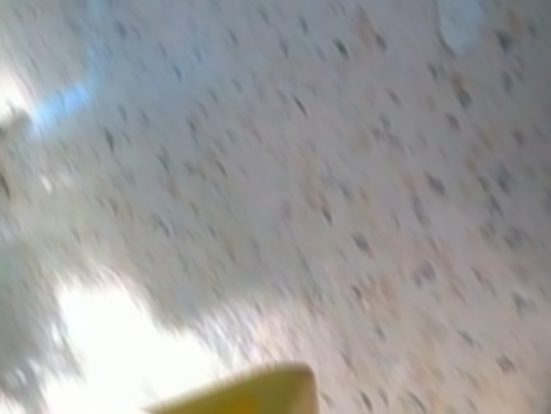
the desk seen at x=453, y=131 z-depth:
107 millimeters.
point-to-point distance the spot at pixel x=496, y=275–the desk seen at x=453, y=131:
19 millimeters.
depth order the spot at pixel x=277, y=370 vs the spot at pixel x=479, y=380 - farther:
The spot at pixel x=479, y=380.
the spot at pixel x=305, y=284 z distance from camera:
146 millimeters.
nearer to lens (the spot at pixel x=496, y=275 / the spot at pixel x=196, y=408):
The spot at pixel x=196, y=408.
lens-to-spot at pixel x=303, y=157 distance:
138 millimeters.
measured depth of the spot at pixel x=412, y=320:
124 millimeters.
